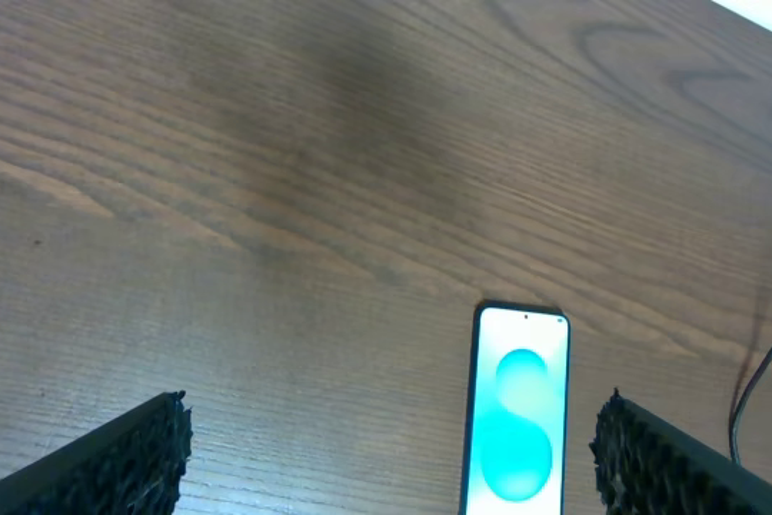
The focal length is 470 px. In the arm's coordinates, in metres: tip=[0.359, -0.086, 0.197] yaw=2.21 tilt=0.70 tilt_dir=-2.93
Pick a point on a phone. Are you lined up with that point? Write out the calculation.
Phone: at (522, 334)
Spot straight below the gripper: (285, 365)
Offset right in the image ≈ 0.163 m
Offset up in the image ≈ 0.022 m
Image right, in the arm's axes = (cos(yaw), sin(yaw)) = (cos(2.21), sin(2.21)) = (-0.597, 0.803)
Image up, in the arm's axes = (-sin(yaw), cos(yaw)) = (-0.803, -0.597)
Move = offset right × image right + offset up × image up = 0.163 × (-0.597, 0.803) + 0.022 × (-0.803, -0.597) = (-0.115, 0.118) m
Target = tip + move = (0.359, -0.086) + (-0.115, 0.118) = (0.244, 0.032) m
Length of the move = √((-0.115)² + 0.118²) = 0.165 m
Lined up (within 0.02 m)? 0.165 ≥ 0.02, so no
